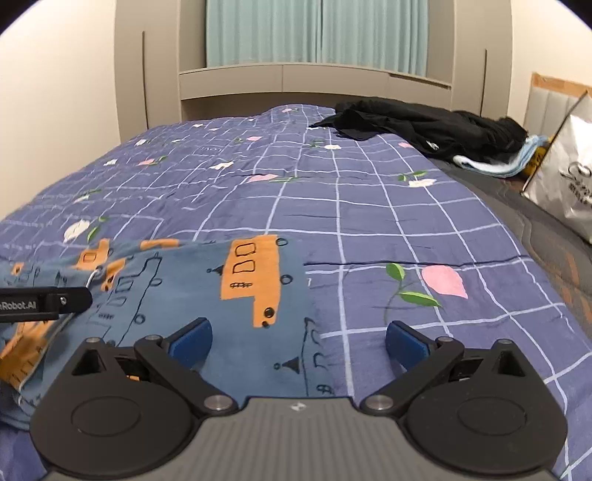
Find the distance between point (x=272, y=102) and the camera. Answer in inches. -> 64.8in or so.
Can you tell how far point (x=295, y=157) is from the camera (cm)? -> 48.1cm from the camera.
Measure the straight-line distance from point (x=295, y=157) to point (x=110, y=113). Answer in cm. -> About 188.3cm apart.
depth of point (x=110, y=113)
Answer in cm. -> Its depth is about 144.0cm.
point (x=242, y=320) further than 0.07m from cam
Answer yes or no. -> Yes
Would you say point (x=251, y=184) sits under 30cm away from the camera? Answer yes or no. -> No
